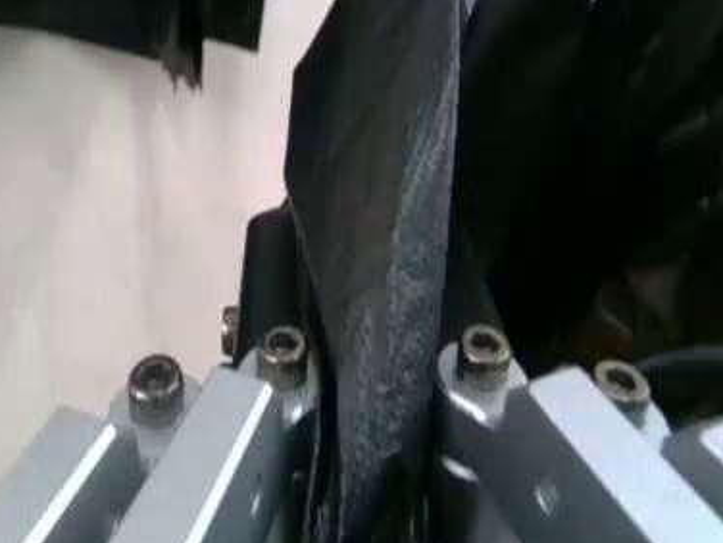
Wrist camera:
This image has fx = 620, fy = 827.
In terms of distance to the camera, which is greater: the surface at (x=366, y=153) or the surface at (x=91, y=345)?
=> The farther one is the surface at (x=91, y=345).
What's the extra depth of the surface at (x=447, y=12) beyond the surface at (x=629, y=505)?
=> 3.8 centimetres, approximately.
How far is the surface at (x=120, y=260) from where the picture was taken?
=> 42.5 centimetres, roughly.
From where this photo was taken, how far away is the surface at (x=300, y=482)?
=> Approximately 9.6 centimetres.
So how far away from us is the surface at (x=425, y=25) in this picture?
=> 10.8 centimetres or so.
Find the distance between the surface at (x=91, y=345) and the surface at (x=629, y=505).
=> It's about 42.8 centimetres.
